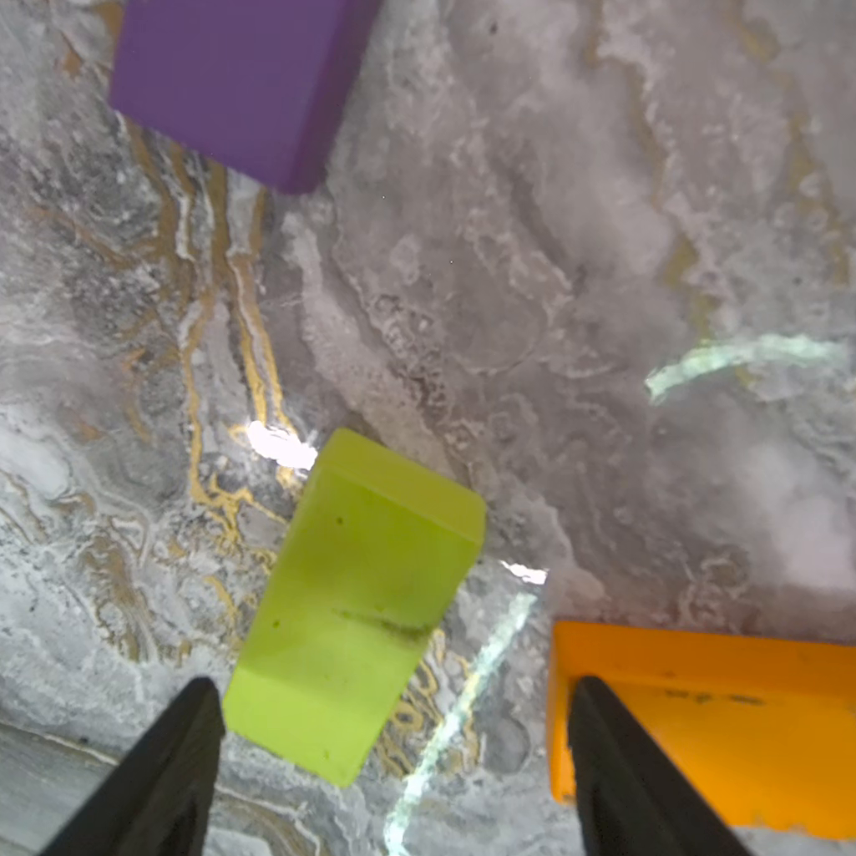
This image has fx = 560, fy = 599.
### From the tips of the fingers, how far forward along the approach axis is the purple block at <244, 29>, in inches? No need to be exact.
1 inch

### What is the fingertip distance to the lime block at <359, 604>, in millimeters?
17 millimeters

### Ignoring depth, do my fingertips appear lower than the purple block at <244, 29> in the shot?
Yes

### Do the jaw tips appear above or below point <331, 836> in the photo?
Above

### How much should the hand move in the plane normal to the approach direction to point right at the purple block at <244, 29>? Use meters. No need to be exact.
Left by 0.02 meters, up by 0.09 meters

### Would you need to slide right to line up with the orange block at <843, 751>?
Yes

